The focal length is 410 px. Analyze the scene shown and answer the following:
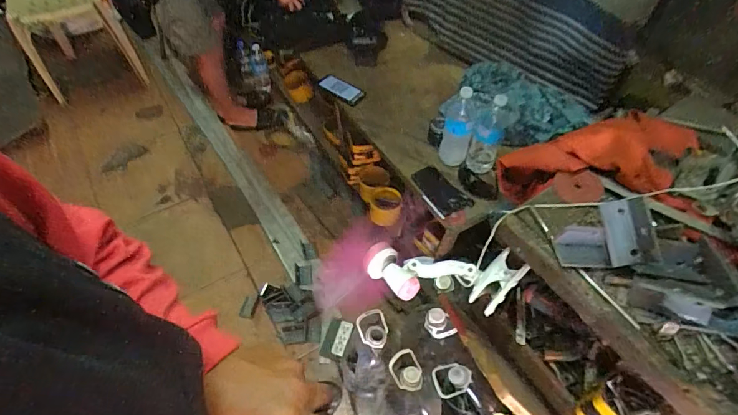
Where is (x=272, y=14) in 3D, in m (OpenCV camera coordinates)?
(-0.355, -0.706, 1.510)

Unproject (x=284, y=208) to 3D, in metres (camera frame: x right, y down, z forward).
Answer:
(-0.328, 0.004, 1.600)

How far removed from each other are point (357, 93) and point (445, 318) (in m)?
0.76

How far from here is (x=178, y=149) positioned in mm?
1693

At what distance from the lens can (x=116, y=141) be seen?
1.70m

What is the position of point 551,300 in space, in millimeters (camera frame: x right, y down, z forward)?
(414, 211, 933)

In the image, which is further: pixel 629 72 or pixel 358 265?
pixel 358 265

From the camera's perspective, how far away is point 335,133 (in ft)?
5.03

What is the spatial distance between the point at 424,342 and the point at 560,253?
531 millimetres

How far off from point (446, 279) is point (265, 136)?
0.97m

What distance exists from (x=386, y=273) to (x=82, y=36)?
5.676 feet

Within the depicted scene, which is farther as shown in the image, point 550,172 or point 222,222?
point 222,222

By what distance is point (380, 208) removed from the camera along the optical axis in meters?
1.46

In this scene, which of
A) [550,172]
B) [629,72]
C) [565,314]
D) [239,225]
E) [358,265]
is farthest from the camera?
[239,225]

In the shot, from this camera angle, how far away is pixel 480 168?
1.21 m

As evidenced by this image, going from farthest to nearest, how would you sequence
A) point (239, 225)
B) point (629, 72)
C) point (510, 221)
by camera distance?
point (239, 225) → point (629, 72) → point (510, 221)

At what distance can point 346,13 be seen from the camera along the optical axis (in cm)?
148.1

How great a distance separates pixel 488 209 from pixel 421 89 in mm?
570

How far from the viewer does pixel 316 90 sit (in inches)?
63.64

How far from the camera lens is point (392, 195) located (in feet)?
4.70

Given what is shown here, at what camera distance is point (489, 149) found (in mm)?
1155

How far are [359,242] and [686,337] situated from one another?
977mm

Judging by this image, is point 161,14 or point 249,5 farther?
point 249,5
